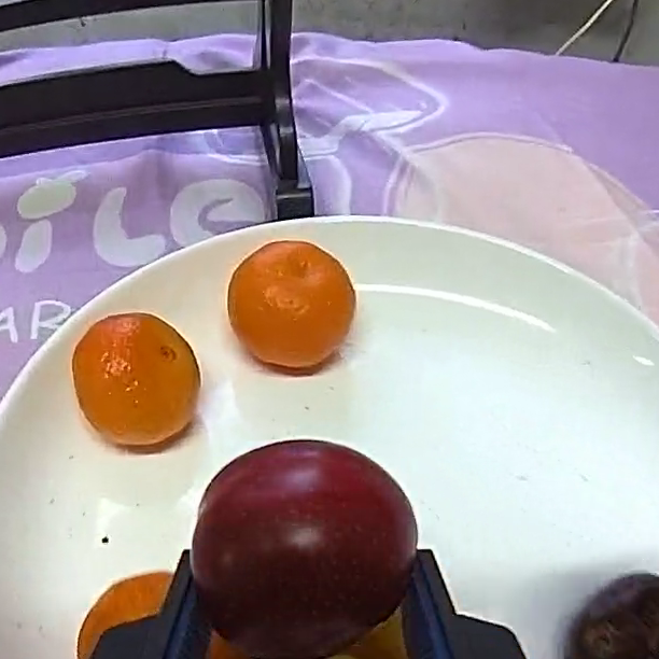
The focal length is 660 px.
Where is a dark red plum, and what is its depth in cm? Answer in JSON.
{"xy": [303, 548], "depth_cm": 9.7}
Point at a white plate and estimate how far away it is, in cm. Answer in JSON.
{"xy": [585, 388], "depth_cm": 24.1}
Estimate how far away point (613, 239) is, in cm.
29.7
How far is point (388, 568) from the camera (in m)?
0.10
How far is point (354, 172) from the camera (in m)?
0.33
